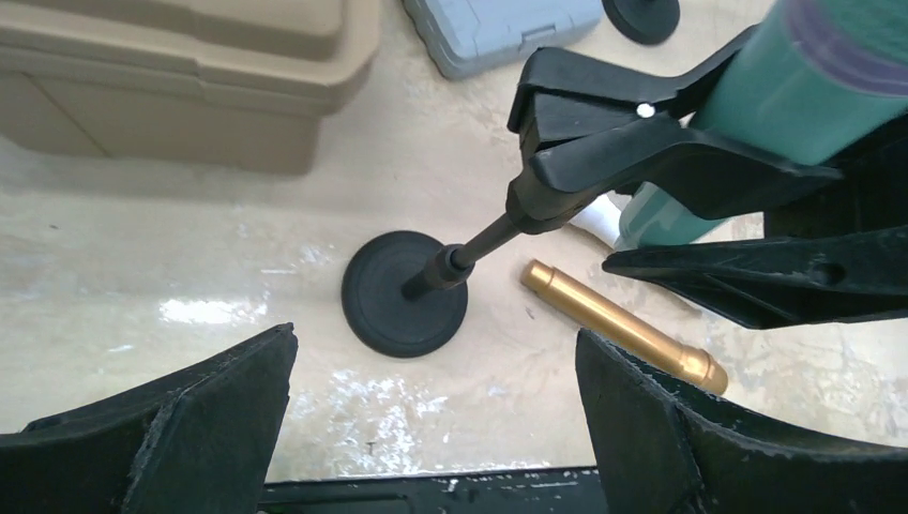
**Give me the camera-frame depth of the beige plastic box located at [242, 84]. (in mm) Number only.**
214

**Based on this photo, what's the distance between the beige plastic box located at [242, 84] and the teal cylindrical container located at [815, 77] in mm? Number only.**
218

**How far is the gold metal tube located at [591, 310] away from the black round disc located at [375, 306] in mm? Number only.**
199

